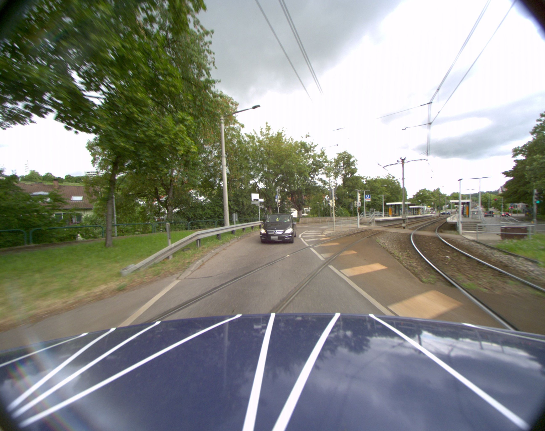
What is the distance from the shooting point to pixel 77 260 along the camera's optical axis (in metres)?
6.40

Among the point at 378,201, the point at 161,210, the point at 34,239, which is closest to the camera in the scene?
the point at 34,239

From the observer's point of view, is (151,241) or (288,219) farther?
(288,219)

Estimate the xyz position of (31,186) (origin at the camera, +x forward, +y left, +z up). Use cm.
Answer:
(2829, 3574, 461)

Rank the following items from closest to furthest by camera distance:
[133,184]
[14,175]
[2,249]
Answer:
[2,249]
[14,175]
[133,184]

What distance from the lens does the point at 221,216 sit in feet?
68.9

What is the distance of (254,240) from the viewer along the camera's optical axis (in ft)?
38.5

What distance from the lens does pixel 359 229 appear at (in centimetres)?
1877

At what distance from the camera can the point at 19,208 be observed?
9.32 metres

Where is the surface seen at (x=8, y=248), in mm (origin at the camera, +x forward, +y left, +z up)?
(9234, 12796, -1500)

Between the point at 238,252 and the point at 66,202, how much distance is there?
1148 cm

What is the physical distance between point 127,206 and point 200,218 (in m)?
7.62

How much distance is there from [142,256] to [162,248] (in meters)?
1.40

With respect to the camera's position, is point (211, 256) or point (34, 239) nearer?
point (211, 256)

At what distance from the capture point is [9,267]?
537 cm

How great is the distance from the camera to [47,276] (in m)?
4.90

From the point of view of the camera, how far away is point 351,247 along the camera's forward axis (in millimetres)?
9259

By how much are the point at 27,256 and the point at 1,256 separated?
2637 mm

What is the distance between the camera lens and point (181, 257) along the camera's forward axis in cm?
662

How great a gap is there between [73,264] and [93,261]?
0.49 m

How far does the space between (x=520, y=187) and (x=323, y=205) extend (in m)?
38.6

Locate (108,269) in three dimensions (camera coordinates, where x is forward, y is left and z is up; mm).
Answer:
(5510, 4760, -1502)

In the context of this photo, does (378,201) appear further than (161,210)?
Yes
